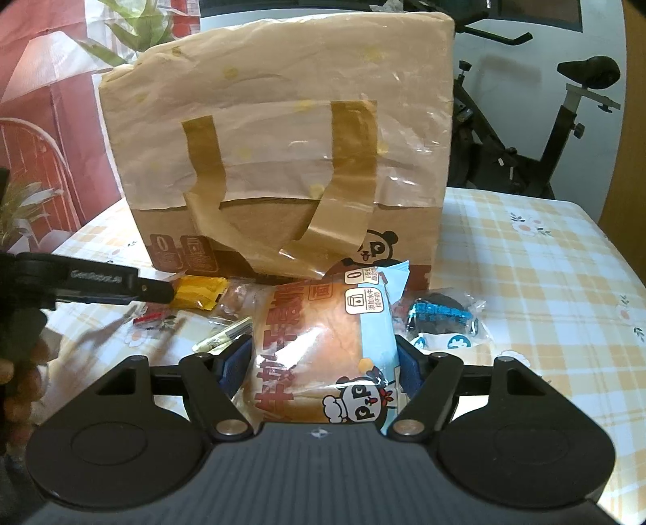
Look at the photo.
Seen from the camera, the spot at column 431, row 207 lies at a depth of 7.4 inches.
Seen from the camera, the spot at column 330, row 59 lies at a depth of 5.6 inches.
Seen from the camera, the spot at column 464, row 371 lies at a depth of 3.2 inches.
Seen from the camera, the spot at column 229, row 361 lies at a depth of 3.8 inches.
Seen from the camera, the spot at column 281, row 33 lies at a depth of 5.3 inches.
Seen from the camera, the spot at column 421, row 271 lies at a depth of 8.7 inches.
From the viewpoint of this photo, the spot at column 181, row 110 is 7.0 inches away.
